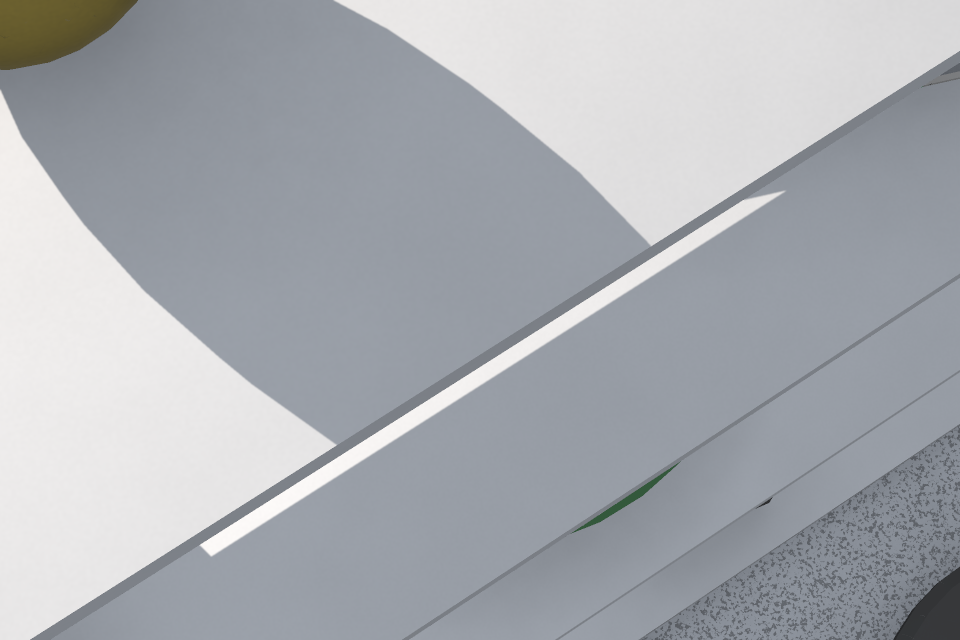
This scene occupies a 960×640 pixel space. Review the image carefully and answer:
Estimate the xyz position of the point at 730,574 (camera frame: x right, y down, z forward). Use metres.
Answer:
(0.101, 0.103, 0.790)

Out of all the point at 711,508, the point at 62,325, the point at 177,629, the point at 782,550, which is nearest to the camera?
the point at 62,325

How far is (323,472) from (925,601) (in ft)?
1.34

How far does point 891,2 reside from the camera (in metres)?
0.28

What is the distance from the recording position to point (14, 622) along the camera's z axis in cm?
25.0

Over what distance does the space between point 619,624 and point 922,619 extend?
4.70 inches

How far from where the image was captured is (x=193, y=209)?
26.6cm

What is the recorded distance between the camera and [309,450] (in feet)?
0.84

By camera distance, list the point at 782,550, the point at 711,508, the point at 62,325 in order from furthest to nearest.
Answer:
the point at 782,550
the point at 711,508
the point at 62,325

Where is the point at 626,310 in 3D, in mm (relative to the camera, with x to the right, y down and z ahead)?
(34, -2, 449)

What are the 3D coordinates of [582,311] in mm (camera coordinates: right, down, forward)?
(24, -2, 449)

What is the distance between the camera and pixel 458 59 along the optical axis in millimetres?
273

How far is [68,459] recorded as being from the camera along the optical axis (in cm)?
25.6

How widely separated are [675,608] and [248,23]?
1.794 ft

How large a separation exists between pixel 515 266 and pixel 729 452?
370 mm

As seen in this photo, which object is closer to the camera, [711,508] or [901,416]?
[711,508]

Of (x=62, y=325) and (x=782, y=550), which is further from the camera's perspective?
(x=782, y=550)

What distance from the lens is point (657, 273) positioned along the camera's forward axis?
452 mm

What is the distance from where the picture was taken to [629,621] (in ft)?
2.58

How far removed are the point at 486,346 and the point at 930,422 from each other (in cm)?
58.1

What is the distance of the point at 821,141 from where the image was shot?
10.65 inches

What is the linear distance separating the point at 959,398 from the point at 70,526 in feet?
2.01

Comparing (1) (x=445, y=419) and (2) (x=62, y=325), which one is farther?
(1) (x=445, y=419)
